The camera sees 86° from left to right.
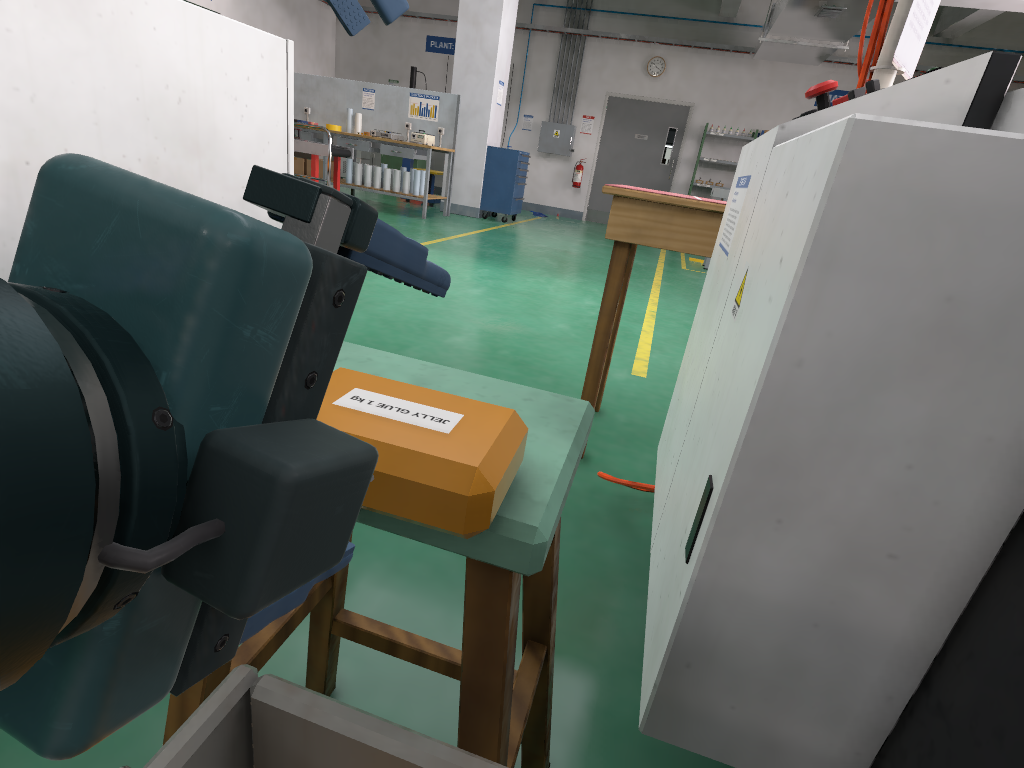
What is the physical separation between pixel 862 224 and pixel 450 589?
3.210 ft

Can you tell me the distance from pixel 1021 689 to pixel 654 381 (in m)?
2.10

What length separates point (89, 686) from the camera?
0.10 metres

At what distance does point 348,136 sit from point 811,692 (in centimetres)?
742.3

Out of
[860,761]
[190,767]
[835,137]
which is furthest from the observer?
[860,761]

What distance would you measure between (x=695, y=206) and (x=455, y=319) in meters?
1.77

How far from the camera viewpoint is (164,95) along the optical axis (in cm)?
93.6

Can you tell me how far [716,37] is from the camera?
28.557ft

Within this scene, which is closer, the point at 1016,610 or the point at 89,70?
the point at 1016,610

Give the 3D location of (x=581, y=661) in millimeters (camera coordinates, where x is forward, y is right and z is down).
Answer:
(1011, 129, 514)

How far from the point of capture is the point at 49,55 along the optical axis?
75.8 cm

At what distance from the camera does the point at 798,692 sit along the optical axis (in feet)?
1.89

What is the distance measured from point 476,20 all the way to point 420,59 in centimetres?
353.3

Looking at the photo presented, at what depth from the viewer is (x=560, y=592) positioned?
1168 mm

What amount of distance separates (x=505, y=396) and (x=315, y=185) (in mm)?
406

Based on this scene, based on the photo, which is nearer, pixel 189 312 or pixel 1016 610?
pixel 189 312

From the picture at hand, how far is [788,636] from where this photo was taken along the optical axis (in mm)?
559

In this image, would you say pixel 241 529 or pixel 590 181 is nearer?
pixel 241 529

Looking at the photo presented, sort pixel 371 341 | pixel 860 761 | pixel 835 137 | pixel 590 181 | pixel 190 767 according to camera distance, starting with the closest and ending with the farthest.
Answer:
pixel 190 767 < pixel 835 137 < pixel 860 761 < pixel 371 341 < pixel 590 181

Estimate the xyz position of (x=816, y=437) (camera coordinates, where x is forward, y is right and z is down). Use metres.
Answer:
(0.486, 0.271, 0.048)

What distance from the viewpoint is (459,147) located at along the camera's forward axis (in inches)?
297.77

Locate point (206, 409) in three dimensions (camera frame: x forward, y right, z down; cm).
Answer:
(10.2, -5.7, 0.5)

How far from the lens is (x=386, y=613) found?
3.437 ft
